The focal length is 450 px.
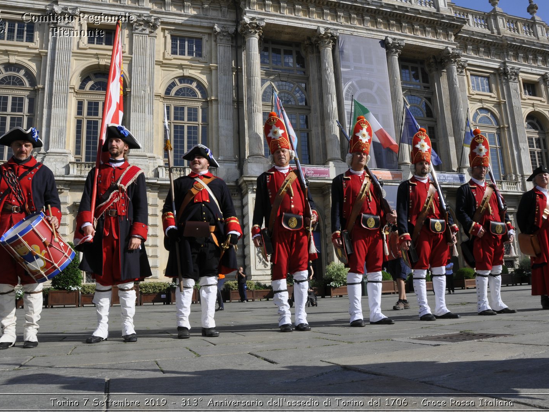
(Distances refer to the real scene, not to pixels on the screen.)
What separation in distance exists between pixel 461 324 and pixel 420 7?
27.0m

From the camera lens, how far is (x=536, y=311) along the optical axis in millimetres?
6306

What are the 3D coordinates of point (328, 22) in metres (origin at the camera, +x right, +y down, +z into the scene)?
(3.05, -10.29, 25.09)

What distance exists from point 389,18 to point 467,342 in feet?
87.2

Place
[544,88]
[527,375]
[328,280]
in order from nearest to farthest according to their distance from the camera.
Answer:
[527,375] → [328,280] → [544,88]

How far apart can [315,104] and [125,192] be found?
69.3ft

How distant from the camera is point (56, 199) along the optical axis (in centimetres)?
517

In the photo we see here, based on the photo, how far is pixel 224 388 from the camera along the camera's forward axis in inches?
85.4

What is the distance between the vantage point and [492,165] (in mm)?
28755

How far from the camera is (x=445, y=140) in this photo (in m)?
26.7

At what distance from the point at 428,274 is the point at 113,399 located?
20.4 m

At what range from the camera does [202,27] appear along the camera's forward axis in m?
24.2

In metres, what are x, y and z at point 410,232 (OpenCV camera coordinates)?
(1.90, 0.38, 6.23)

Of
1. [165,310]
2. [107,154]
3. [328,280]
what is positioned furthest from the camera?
[328,280]

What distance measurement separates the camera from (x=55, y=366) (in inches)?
121

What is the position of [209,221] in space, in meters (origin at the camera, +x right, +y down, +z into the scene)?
(-0.76, 0.19, 5.29)

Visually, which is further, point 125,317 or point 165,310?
point 165,310

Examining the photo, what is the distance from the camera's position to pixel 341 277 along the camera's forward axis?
18.6 m

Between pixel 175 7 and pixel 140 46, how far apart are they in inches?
128

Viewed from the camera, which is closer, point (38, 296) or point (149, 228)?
point (38, 296)

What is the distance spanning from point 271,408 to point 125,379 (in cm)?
108

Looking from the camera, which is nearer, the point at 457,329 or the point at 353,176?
the point at 457,329

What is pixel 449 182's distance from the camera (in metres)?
25.0
